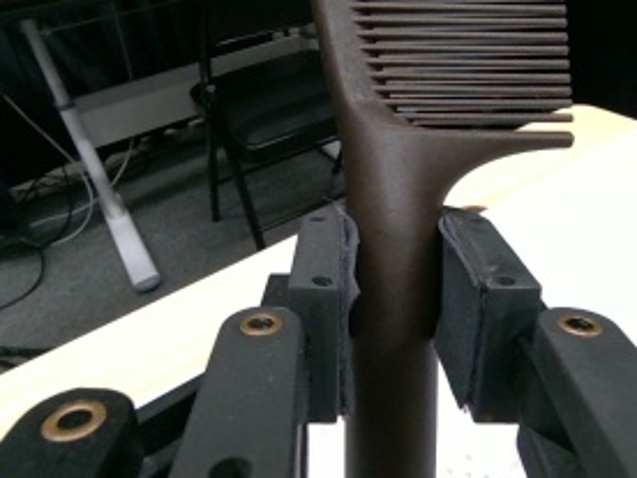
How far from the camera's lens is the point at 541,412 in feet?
0.233

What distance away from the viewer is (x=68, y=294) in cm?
135.1

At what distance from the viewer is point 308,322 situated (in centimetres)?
7.9

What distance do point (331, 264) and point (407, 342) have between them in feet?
0.089

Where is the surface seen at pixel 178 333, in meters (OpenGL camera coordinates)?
(-0.093, -0.064, -0.342)

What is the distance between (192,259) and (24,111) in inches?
25.33

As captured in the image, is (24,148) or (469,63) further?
(24,148)

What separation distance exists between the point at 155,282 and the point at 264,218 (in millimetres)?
355

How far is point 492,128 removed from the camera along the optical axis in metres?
0.101

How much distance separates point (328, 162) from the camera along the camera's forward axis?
1.702 m

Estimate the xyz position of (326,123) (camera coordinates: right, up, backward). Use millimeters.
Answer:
(20, 246, -1077)

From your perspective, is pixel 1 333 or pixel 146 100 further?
pixel 146 100

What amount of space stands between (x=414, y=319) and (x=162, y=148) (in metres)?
1.939

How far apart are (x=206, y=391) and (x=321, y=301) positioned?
24 millimetres

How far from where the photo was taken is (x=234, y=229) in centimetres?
148.4

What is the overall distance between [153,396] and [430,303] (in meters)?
0.249

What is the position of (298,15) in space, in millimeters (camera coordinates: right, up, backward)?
(-36, 432, -980)

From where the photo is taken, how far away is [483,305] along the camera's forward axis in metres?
0.077

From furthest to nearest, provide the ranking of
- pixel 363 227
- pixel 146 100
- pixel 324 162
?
pixel 324 162, pixel 146 100, pixel 363 227

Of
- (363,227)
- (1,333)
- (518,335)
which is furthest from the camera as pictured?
(1,333)

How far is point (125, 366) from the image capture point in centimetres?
32.6

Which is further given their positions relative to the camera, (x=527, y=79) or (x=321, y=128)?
(x=321, y=128)

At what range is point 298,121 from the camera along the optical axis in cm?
105.9
